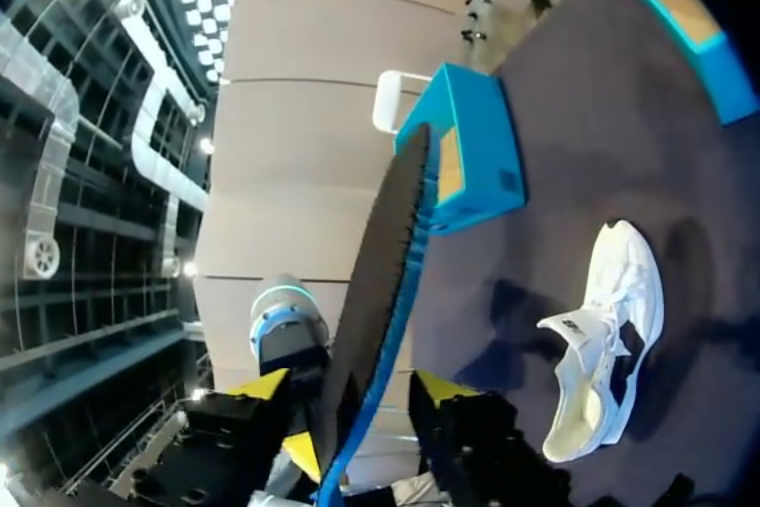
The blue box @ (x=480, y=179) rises 14.2 centimeters from the table.
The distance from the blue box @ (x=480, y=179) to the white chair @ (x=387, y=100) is 150.2 centimeters.
